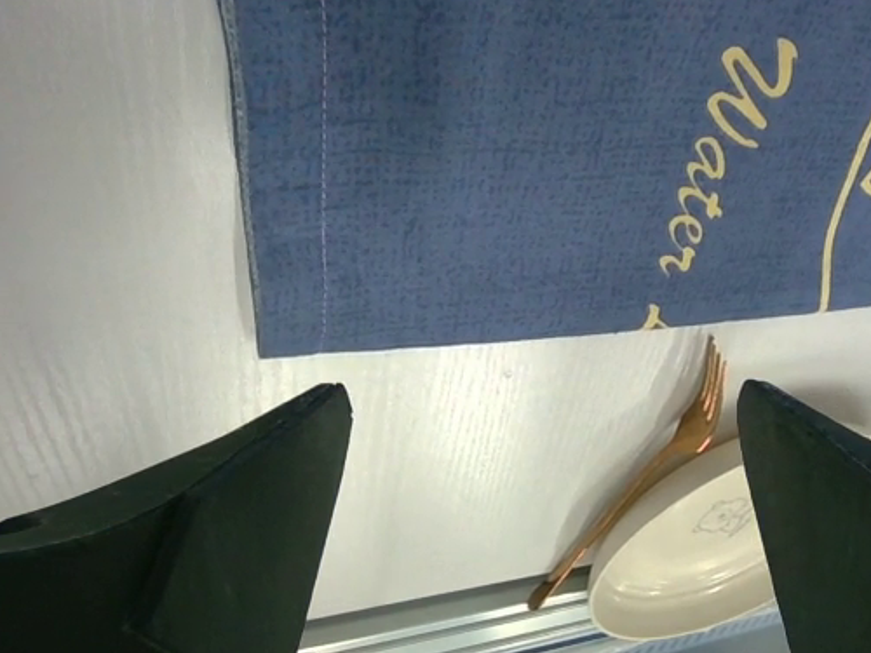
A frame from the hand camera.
If a push sent the copper fork near [650, 477] sliding away from the ribbed aluminium rail near [441, 634], which direction would it head from the camera's viewpoint, left or right? -> right
If the ribbed aluminium rail near [441, 634] were removed, would the number of items to the left of the gripper, from the camera's view, go down? -> yes
